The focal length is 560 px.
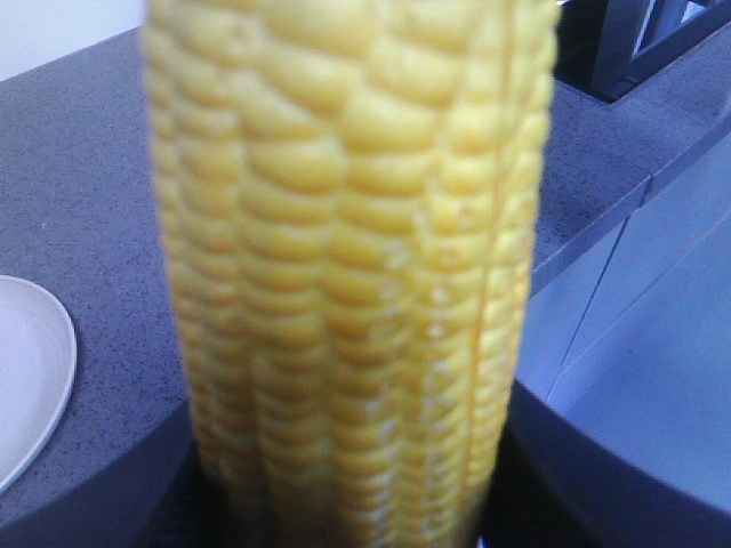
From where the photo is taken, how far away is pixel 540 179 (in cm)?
55.7

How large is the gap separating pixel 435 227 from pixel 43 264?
1.621ft

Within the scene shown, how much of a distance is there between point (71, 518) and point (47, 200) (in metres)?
0.53

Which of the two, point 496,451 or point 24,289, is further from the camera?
point 24,289

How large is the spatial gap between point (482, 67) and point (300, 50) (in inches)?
0.83

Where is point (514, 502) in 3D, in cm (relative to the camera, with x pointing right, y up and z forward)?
(2.4, -3.8, 8.4)

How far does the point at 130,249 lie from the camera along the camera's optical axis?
486mm

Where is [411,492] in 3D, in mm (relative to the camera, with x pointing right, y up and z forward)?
(9, -37, 87)

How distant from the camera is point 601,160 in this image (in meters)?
0.58

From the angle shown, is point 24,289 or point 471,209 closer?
point 471,209

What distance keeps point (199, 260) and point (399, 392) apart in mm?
33

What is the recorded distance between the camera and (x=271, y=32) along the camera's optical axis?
6.1 centimetres

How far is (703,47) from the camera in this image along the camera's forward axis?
0.75 metres

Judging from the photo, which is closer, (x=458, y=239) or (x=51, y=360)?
(x=458, y=239)

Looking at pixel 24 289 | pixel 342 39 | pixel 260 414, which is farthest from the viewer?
pixel 24 289

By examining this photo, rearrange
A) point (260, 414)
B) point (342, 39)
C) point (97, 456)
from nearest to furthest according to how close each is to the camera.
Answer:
1. point (342, 39)
2. point (260, 414)
3. point (97, 456)

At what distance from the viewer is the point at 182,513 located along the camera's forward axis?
7.9 centimetres

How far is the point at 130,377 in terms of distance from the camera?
1.320ft

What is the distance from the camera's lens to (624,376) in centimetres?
134.4

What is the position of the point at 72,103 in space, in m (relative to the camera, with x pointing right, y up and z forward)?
(-0.305, 0.163, 0.622)

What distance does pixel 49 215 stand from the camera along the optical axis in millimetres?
518

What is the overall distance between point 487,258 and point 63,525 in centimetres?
6.0

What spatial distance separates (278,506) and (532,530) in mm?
37
